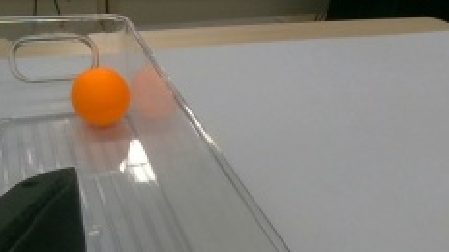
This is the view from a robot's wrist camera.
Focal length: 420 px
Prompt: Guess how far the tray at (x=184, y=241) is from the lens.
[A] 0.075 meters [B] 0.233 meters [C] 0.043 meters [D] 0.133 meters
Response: B

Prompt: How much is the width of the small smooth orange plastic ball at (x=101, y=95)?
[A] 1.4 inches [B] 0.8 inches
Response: A

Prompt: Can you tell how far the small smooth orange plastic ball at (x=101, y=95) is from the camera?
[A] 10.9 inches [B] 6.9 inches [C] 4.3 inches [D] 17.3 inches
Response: A

